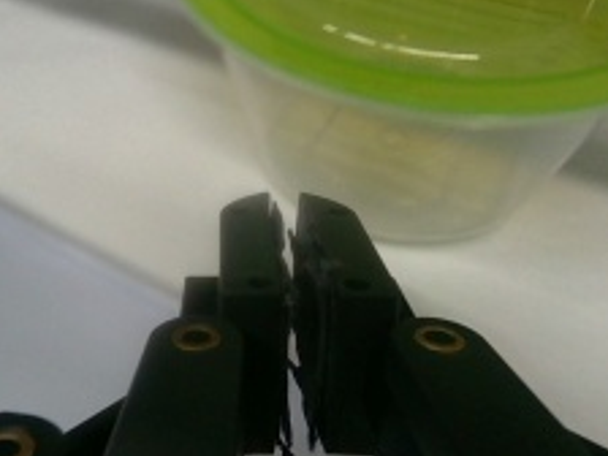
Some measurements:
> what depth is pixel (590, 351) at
137 mm.
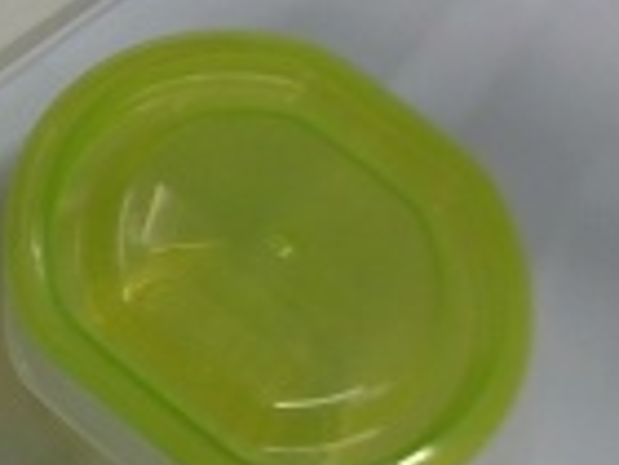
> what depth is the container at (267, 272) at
186 mm.
